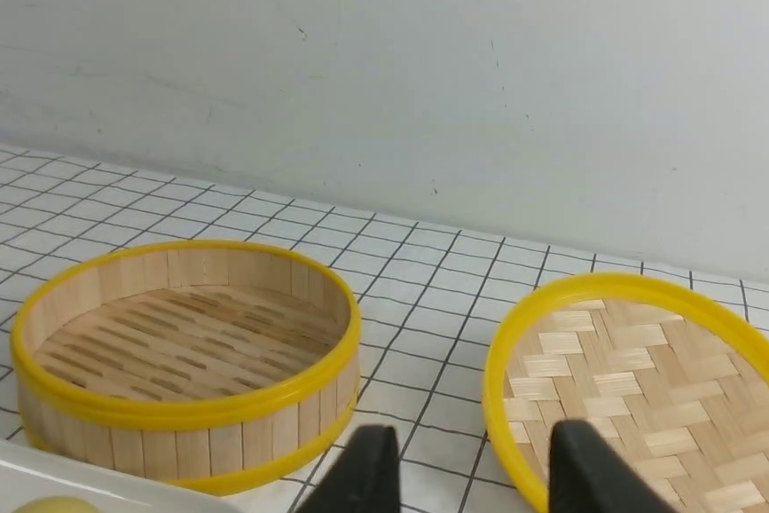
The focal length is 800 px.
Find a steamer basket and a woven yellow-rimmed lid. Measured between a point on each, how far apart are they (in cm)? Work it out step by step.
Steamer basket: pixel (187, 337), depth ≈ 58.9 cm
Woven yellow-rimmed lid: pixel (621, 353), depth ≈ 57.3 cm
Gap across the image ≈ 31.4 cm
Depth gap = 58.9 - 57.3 = 1.6 cm
Straight-line distance = √(gap across the image² + depth gap²) = √(31.4² + 1.6²) = 31.4 cm
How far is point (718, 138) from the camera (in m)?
0.754
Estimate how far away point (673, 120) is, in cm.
75.9
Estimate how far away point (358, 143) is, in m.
0.865
